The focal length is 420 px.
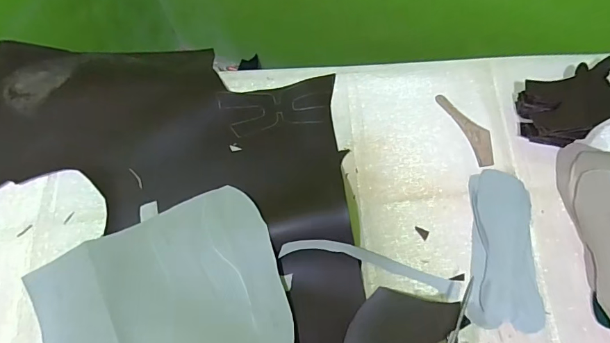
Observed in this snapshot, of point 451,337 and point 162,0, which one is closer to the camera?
point 451,337

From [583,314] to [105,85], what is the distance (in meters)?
0.87

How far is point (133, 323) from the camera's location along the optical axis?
0.60 m

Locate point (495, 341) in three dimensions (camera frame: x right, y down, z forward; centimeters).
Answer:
(27.7, 24.7, 61.8)

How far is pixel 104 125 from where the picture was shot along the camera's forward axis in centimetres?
74.2

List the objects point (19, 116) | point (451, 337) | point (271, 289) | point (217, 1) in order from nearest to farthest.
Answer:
point (451, 337), point (271, 289), point (19, 116), point (217, 1)

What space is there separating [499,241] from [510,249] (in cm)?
2.1

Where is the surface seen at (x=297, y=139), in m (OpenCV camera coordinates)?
(-0.014, -0.056, 0.739)

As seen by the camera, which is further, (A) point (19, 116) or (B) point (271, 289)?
(A) point (19, 116)

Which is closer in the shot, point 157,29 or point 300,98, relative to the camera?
point 300,98

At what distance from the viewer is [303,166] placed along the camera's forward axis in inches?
28.51

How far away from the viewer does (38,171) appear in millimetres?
713

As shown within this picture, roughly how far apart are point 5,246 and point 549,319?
0.84 metres

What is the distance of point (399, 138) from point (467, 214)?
168 mm

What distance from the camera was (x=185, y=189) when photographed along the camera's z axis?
707 mm

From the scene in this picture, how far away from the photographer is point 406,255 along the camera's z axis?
26.29 inches

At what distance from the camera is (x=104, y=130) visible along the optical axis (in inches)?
29.07

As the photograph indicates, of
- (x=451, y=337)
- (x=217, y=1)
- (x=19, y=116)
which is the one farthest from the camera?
(x=217, y=1)

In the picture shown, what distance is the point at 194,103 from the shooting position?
2.477 feet

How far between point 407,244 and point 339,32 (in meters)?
0.76

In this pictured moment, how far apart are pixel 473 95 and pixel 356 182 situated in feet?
0.88

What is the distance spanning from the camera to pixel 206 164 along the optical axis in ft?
2.36

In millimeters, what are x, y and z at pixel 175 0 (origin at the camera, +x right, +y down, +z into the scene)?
(-419, -554, 1371)
